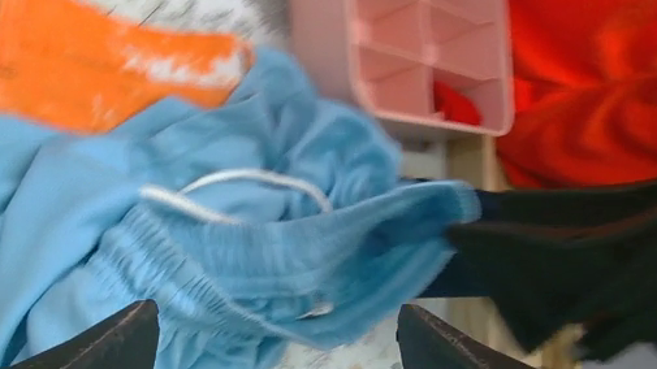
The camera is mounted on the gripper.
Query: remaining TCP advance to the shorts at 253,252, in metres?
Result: 0.127 metres.
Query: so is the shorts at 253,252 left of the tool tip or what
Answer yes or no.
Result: Yes.
